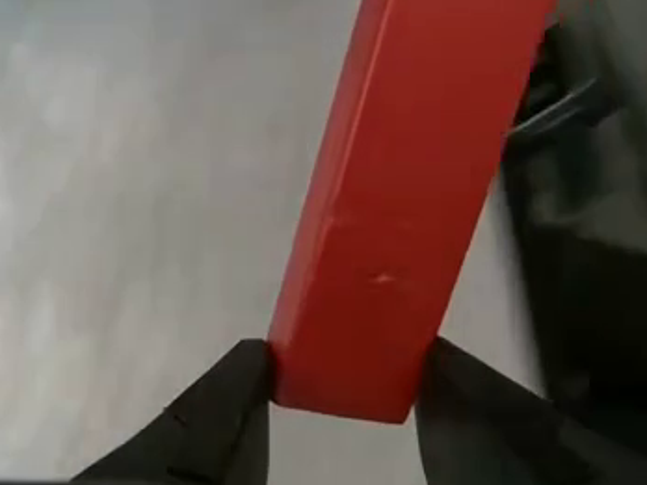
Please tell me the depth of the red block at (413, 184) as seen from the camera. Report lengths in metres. ~0.086 m.
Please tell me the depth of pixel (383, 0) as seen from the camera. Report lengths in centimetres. ~8.1 cm.
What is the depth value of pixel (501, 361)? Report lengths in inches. ~9.6 in.
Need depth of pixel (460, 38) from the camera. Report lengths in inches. ~3.2 in.
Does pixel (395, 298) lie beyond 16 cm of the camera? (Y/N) N.
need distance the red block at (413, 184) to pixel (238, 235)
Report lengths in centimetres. ~13.1 cm.
